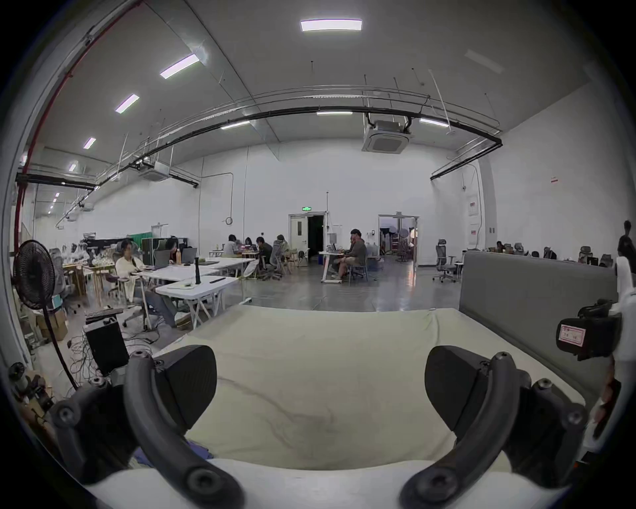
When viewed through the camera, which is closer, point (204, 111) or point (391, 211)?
point (204, 111)

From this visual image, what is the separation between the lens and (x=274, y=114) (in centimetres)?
315.9

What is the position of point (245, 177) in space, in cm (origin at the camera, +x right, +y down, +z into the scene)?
(-315.9, -335.8, 734.6)

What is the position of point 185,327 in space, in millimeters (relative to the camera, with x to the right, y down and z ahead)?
(-1590, 866, 1781)

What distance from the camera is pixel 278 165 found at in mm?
7212

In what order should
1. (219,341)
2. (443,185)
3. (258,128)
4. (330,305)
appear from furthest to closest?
(443,185), (258,128), (330,305), (219,341)

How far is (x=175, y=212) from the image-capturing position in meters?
7.672

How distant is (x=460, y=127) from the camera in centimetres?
275.7

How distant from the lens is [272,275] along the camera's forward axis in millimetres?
5050

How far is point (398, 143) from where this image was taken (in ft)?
11.645

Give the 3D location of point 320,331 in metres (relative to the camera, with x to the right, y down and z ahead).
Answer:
(0.014, 0.483, 1.128)

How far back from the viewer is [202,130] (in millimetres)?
3256

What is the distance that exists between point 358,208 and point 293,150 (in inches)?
144.84

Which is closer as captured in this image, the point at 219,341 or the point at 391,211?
the point at 219,341

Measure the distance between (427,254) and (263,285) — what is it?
6.415 metres

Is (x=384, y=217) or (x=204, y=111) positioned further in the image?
(x=384, y=217)

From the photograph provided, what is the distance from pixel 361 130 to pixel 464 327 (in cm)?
748.7

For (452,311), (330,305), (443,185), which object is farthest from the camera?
(443,185)

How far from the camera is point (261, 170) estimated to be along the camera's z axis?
7276mm

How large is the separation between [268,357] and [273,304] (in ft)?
7.683

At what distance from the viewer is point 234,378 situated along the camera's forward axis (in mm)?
629

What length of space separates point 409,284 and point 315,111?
15.313ft

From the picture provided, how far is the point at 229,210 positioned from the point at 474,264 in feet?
27.462
